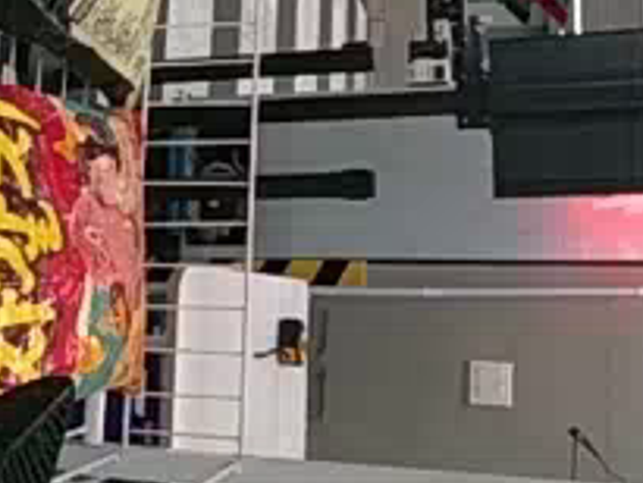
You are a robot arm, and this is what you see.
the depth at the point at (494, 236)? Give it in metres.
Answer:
2.01m
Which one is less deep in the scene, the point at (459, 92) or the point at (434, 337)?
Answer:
the point at (459, 92)
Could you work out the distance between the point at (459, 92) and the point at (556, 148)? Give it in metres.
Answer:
0.23m
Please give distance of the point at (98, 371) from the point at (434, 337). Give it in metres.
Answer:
1.75m
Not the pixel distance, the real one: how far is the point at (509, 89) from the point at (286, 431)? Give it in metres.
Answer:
0.75m
